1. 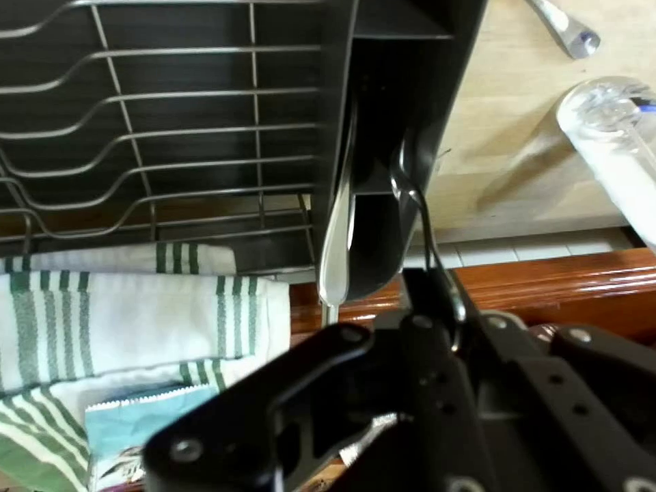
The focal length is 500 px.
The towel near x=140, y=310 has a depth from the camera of 347 millimetres.
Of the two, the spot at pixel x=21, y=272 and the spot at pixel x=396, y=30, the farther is the spot at pixel x=21, y=272.
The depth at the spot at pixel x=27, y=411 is 350 millimetres.
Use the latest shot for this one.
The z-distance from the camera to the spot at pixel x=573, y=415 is 86 millimetres.
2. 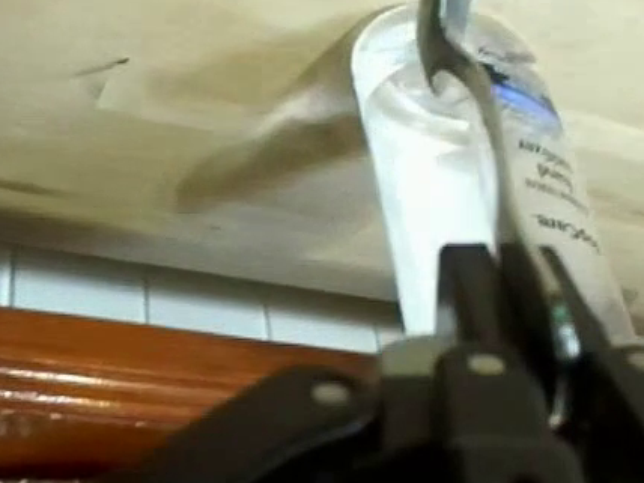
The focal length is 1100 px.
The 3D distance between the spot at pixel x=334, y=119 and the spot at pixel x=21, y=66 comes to 152 millimetres.
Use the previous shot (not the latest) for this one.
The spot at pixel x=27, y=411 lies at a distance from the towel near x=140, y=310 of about 106 millimetres.
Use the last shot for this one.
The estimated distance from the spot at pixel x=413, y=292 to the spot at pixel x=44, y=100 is 193 millimetres.
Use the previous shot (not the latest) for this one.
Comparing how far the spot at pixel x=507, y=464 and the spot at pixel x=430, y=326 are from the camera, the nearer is the spot at pixel x=507, y=464.
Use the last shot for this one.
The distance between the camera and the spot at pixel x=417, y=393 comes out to 132 millimetres.
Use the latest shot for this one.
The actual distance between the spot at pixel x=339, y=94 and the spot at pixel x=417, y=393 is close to 405 millimetres.
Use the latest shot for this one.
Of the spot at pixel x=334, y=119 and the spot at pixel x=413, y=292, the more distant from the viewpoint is the spot at pixel x=334, y=119.
